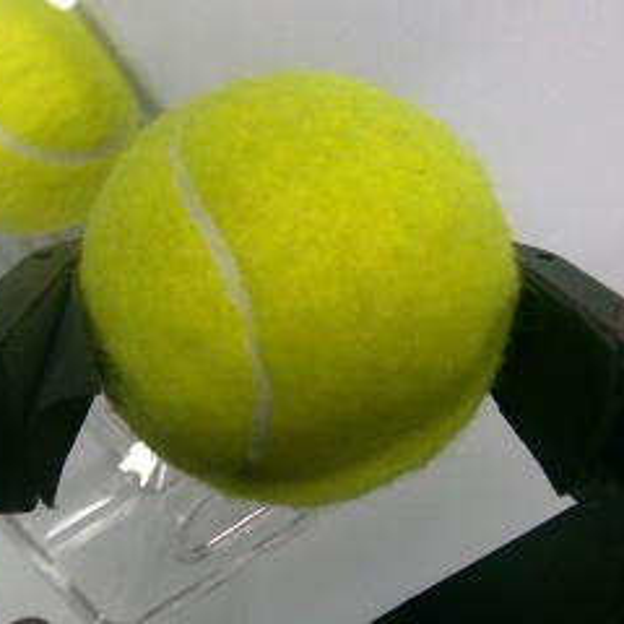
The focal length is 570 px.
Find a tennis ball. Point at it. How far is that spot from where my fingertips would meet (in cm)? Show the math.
Where the fingertips would meet: at (287, 287), depth ≈ 10.8 cm
Tennis ball: at (297, 276), depth ≈ 6.8 cm
Forward = object depth − fingertip depth = 6.8 − 10.8 = -4.0 cm
Right of the fingertips ≈ -0.1 cm
Down from the fingertips ≈ 0.0 cm
Distance = √(forward² + right² + down²) = √((-4.0)² + (-0.1)² + 0.0²) = 4.0 cm
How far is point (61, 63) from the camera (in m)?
0.147
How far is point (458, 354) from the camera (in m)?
0.077
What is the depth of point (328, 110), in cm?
7.6
